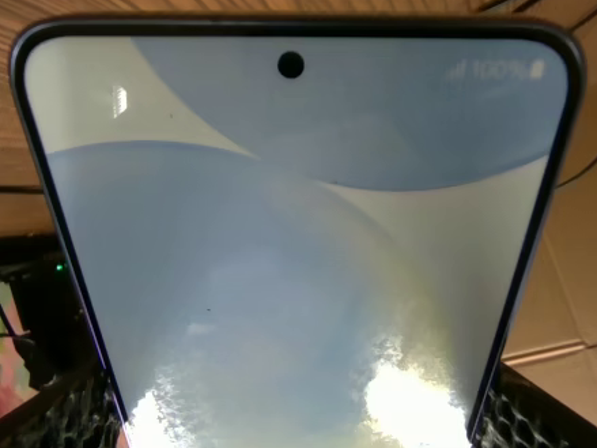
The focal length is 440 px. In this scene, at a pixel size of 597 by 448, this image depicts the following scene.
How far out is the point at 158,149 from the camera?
65 mm

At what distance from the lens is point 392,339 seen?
0.081m

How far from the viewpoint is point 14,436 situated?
61 millimetres

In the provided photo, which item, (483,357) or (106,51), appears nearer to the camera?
(106,51)

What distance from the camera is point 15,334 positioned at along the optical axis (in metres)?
0.441

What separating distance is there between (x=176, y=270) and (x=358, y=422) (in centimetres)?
5.1

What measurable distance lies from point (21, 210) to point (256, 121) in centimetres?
38.0

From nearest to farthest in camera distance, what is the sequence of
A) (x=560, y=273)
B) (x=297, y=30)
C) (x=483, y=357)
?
(x=297, y=30) < (x=483, y=357) < (x=560, y=273)

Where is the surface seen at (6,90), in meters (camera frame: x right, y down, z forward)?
(-0.130, -0.059, 0.196)

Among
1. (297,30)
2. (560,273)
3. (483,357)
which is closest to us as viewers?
(297,30)

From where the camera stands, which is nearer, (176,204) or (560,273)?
(176,204)

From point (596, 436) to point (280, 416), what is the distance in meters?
0.056

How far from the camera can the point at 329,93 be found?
6.0 cm

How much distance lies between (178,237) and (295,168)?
2.3 cm

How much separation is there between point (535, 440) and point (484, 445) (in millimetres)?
21

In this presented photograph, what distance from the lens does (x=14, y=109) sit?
0.213 meters

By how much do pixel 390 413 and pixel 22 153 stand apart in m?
0.264

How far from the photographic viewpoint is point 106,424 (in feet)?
0.276

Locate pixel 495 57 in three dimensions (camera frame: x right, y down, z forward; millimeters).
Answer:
(26, -22, 57)

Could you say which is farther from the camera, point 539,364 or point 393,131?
point 539,364

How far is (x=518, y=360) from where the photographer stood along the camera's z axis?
0.849 meters

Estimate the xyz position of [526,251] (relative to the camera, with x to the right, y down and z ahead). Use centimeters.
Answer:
(3.7, 0.4, 7.1)

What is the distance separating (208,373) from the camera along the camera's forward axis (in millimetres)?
87
